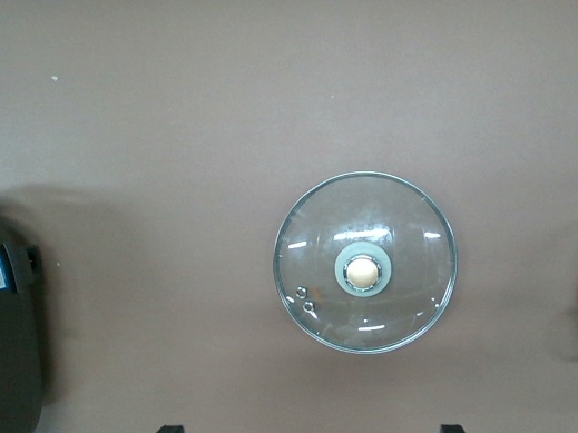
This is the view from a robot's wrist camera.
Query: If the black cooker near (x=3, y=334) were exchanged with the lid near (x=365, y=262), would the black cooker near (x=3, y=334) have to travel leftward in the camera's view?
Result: no
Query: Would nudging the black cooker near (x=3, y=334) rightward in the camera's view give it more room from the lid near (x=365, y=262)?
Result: no
